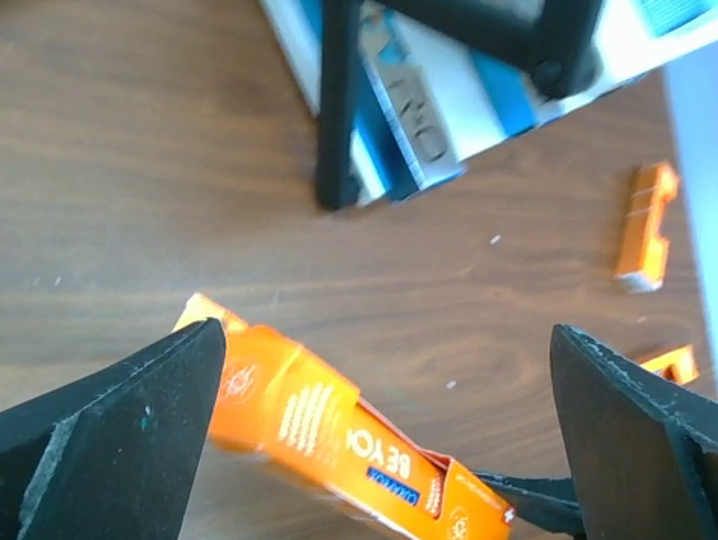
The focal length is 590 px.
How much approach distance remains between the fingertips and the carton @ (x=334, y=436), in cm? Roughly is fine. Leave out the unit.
1

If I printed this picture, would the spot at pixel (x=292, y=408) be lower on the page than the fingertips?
yes

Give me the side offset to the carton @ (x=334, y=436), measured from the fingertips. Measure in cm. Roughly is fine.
left by 2

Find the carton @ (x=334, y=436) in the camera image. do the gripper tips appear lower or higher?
higher

